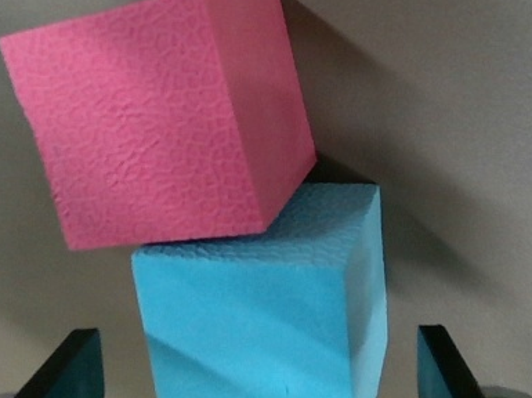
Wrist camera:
<question>Interpolating halfway from the pink block at pixel (162, 102) toward the blue block at pixel (267, 325), is the new point to the right or left of where you started?</question>
<answer>Right</answer>
<question>From the point of view of a person staring straight into this camera, is the pink block at pixel (162, 102) toward their left or right?</question>
<answer>Right</answer>
